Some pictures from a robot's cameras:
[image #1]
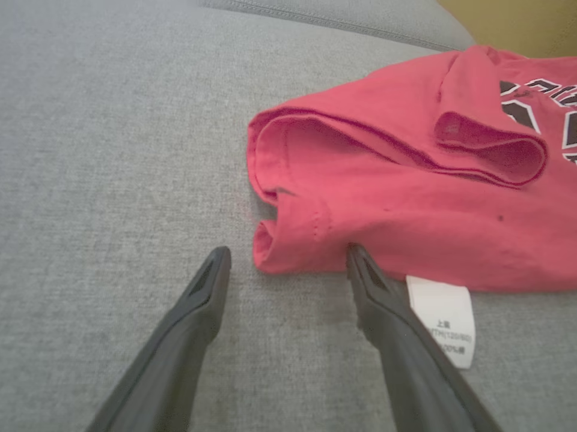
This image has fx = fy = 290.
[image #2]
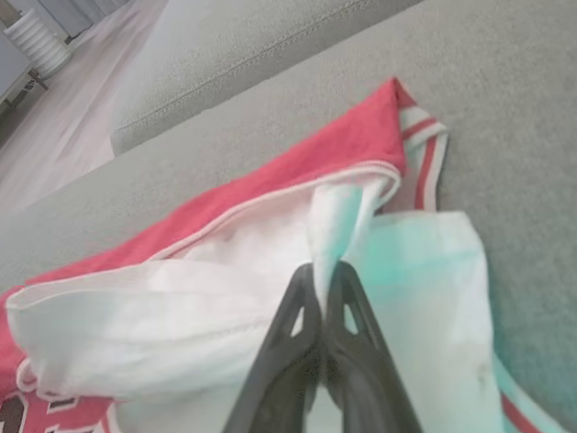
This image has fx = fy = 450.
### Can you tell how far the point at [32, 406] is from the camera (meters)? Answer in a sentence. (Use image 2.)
That's 0.207 m.

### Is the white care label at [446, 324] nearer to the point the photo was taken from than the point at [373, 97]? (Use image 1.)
yes

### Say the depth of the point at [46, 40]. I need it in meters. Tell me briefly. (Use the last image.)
3.171 m or so.

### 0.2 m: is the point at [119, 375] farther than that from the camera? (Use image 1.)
no

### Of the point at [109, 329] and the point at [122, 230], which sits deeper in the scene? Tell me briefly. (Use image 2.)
The point at [122, 230], by depth.

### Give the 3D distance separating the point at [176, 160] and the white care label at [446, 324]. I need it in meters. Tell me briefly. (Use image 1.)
Around 0.130 m.

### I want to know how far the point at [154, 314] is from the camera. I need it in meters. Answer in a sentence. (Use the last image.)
I'd say 0.151 m.

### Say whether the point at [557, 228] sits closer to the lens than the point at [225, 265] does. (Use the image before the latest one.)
no

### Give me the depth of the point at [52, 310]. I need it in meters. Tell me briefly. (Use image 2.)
Somewhere near 0.157 m.

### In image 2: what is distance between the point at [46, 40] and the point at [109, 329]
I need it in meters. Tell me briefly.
Best guess: 3.605 m.

